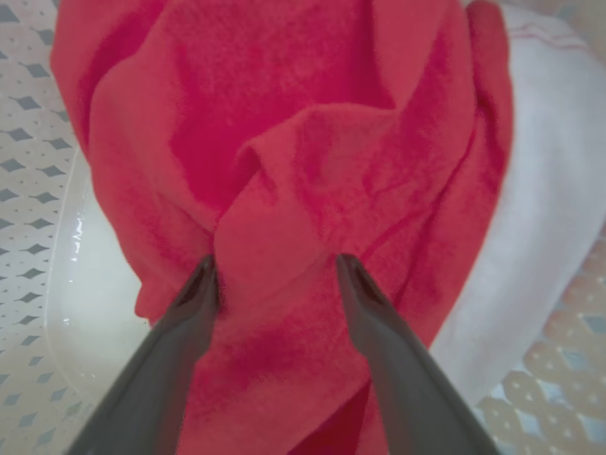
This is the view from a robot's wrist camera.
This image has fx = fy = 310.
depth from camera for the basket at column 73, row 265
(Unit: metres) 0.169 metres
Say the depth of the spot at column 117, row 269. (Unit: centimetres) 17.8 centimetres
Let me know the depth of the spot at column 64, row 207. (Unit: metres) 0.147 metres
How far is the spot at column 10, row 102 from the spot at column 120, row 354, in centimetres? 15.7 centimetres
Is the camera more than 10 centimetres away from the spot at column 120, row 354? yes
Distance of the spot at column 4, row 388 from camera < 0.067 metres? no
